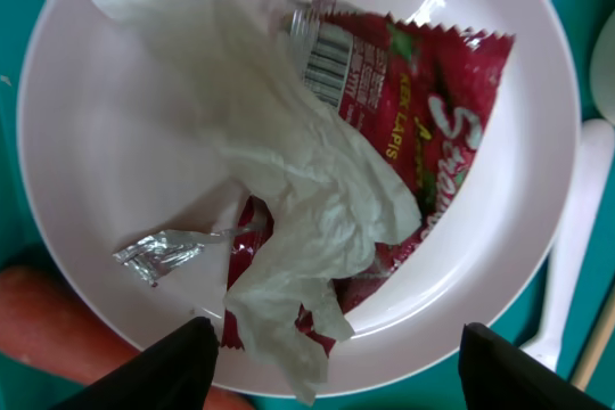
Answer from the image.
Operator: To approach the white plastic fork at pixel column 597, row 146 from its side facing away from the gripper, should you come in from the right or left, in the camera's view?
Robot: right
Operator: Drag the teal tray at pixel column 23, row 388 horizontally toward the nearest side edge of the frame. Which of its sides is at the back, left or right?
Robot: right
